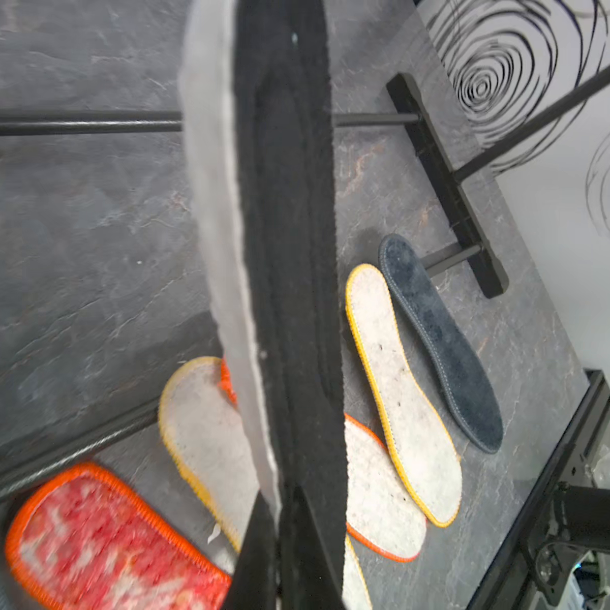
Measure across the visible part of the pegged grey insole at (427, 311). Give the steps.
True size ≈ 25.4 cm
Opposite edges: (390, 235), (497, 451)
Size in the image = √((497 − 390)² + (451 − 235)²) = 241 px
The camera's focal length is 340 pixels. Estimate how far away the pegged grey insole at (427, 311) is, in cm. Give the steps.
Depth = focal length × true size / size in the image = 340 × 25.4 / 241 = 35.8 cm
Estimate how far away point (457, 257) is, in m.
0.42
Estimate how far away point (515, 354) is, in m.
0.47
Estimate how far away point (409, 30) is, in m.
0.57
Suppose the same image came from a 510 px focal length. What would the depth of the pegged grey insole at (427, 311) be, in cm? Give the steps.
Depth = focal length × true size / size in the image = 510 × 25.4 / 241 = 53.8 cm
